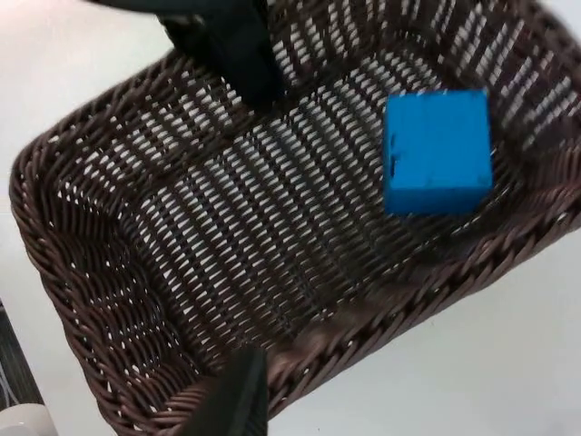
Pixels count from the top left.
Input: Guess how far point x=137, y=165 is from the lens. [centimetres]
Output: 40.5 cm
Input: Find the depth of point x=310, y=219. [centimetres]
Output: 41.6 cm
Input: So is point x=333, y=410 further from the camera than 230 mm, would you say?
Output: yes
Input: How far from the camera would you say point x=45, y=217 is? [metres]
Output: 0.337 m
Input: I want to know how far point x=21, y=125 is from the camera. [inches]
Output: 20.3 in
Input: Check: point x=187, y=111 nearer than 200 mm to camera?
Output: no
